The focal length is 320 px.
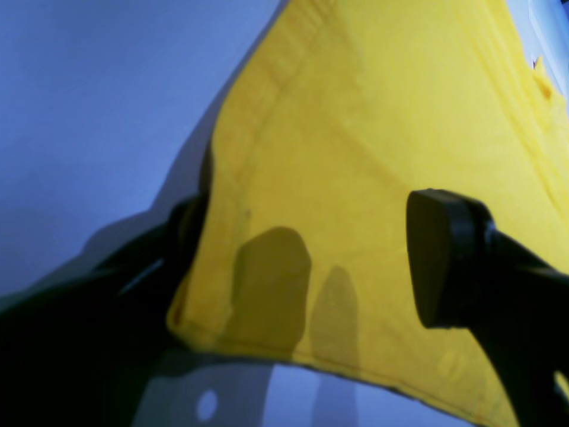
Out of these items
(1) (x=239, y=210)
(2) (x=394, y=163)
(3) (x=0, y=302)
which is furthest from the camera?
(2) (x=394, y=163)

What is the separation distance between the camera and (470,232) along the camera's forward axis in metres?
0.069

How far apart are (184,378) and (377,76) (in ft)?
0.548

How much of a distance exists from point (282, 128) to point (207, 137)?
0.032 m

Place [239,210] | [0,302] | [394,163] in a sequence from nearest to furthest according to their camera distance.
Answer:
[0,302] → [239,210] → [394,163]

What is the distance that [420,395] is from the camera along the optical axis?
0.500 feet

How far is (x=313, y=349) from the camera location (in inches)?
4.93

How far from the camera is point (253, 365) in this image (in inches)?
4.44

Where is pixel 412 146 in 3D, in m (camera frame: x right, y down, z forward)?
(0.075, -0.039, 0.180)

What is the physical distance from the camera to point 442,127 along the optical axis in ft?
0.663

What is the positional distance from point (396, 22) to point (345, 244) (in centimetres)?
14.9

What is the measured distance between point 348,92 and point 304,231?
77 mm

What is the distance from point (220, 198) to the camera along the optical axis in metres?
0.115

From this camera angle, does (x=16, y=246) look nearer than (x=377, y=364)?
Yes

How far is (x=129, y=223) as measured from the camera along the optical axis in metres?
0.101

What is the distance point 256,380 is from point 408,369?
0.082m

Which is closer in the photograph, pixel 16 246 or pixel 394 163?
pixel 16 246

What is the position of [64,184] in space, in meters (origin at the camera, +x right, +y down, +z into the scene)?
(-0.058, -0.008, 0.094)

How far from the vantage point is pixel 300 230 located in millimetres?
130

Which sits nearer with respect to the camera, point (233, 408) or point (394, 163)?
point (233, 408)

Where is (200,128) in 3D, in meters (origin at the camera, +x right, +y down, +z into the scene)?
(-0.028, -0.029, 0.116)

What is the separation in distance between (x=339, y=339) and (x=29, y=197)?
11.2 cm

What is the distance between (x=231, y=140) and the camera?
0.398ft
